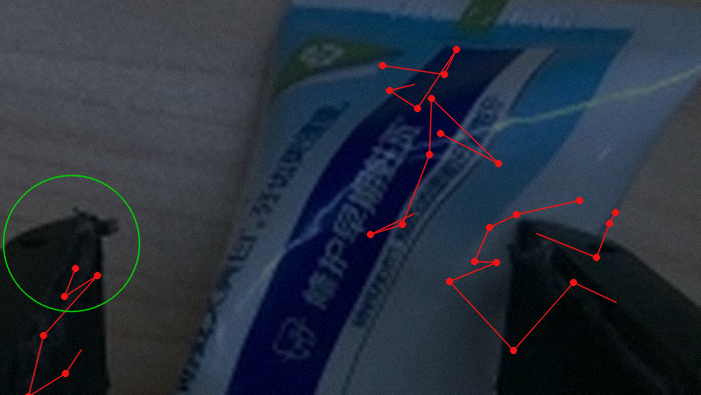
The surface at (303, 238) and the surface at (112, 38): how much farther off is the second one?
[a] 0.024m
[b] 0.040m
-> b
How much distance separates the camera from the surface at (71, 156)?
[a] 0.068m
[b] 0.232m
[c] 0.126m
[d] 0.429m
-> c
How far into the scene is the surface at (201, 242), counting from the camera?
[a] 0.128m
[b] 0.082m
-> a
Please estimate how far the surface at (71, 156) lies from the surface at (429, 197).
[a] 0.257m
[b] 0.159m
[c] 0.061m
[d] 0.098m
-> c
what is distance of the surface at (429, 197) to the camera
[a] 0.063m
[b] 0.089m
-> b
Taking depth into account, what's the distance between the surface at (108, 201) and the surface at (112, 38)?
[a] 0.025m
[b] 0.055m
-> a
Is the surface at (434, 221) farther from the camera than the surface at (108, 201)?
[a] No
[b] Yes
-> a
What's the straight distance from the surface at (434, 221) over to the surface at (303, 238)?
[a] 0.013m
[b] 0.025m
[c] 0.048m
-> a
